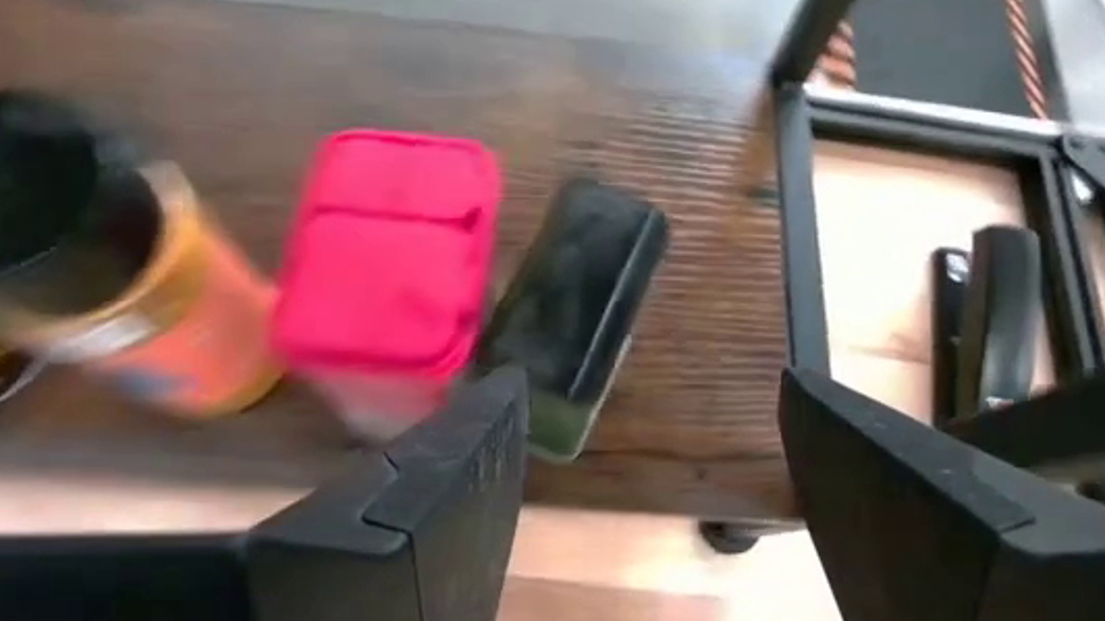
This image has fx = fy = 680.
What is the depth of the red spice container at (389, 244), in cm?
15.0
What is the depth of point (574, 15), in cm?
150.1
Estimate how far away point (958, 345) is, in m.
0.362
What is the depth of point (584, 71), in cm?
28.9
